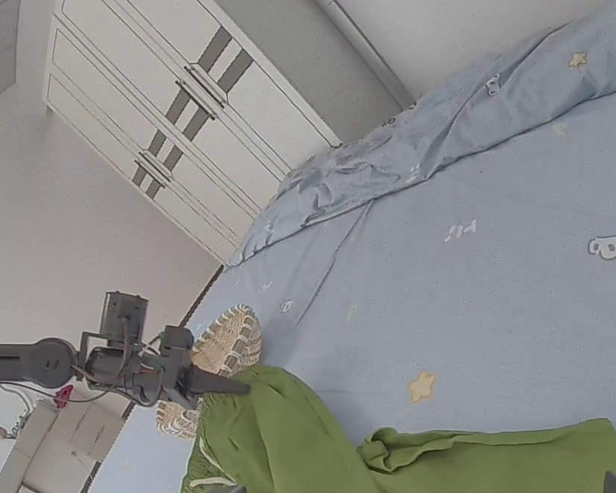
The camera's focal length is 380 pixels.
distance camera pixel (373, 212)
0.80m.

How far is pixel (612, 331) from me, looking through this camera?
0.23m.

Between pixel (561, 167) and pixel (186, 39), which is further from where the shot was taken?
Pixel (186, 39).

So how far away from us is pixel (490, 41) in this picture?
1.40m.

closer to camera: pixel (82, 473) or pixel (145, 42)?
Pixel (145, 42).

